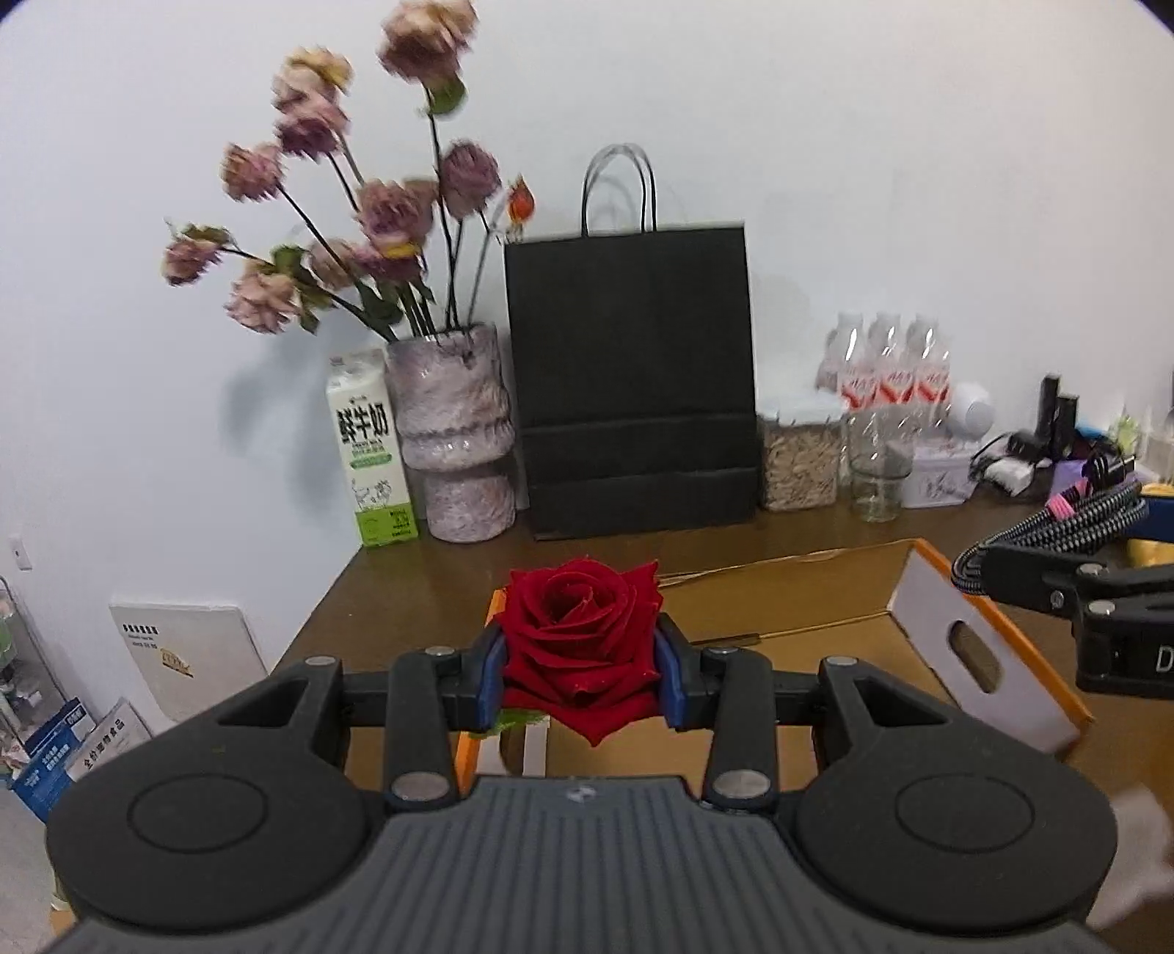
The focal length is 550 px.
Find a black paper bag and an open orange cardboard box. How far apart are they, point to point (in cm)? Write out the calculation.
Black paper bag: pixel (630, 373), depth ≈ 57.0 cm
Open orange cardboard box: pixel (982, 644), depth ≈ 29.3 cm
Gap across the image ≈ 32.1 cm
Depth gap = 57.0 − 29.3 = 27.7 cm
Total distance = √(gap across the image² + depth gap²) = √(32.1² + 27.7²) = 42.4 cm
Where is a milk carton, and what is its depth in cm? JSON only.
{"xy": [370, 455], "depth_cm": 61.9}
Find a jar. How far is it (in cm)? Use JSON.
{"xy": [798, 455], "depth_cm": 59.6}
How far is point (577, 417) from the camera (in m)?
0.59
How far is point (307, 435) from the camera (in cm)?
71.7
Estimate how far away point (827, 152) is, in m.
0.56
